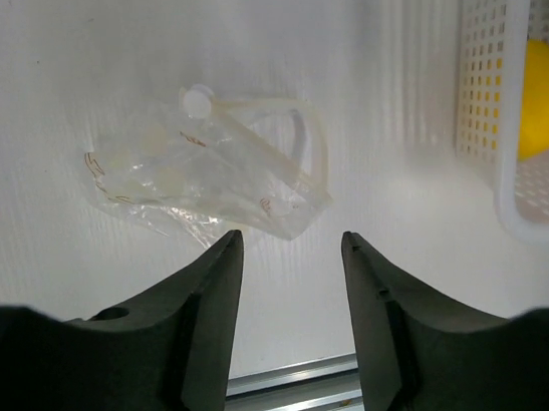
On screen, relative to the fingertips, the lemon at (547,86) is higher.
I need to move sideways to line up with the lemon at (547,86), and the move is 17.7 centimeters to the right.
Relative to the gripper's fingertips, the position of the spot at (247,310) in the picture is lower.
